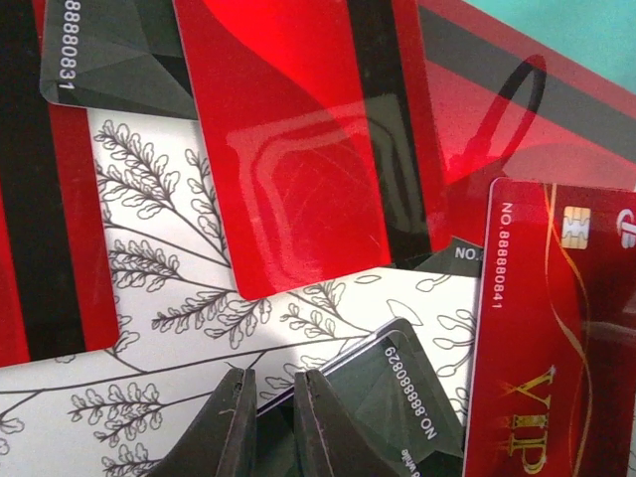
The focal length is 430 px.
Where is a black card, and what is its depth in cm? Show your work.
Pixel: (113, 62)
Opposite edges: (42, 59), (184, 59)
Size in pixels = 184 − 42 = 142 px
Actual size ≈ 2.7 cm
Depth = focal length × actual size / size in pixels = 430 × 2.7 / 142 = 8.2 cm
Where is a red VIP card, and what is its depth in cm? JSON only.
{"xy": [303, 79], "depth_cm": 9.3}
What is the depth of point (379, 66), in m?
0.10
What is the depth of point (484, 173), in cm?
10.7
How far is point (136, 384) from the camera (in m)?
0.09
